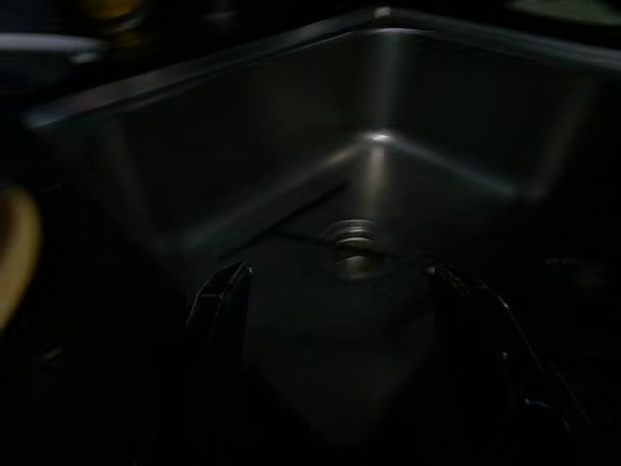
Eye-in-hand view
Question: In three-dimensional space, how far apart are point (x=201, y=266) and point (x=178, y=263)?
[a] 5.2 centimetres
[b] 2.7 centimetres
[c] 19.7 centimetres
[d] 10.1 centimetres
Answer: b

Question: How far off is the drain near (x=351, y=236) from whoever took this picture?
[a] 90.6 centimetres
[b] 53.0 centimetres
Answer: b

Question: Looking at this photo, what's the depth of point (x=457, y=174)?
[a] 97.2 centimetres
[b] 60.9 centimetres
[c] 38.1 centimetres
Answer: b

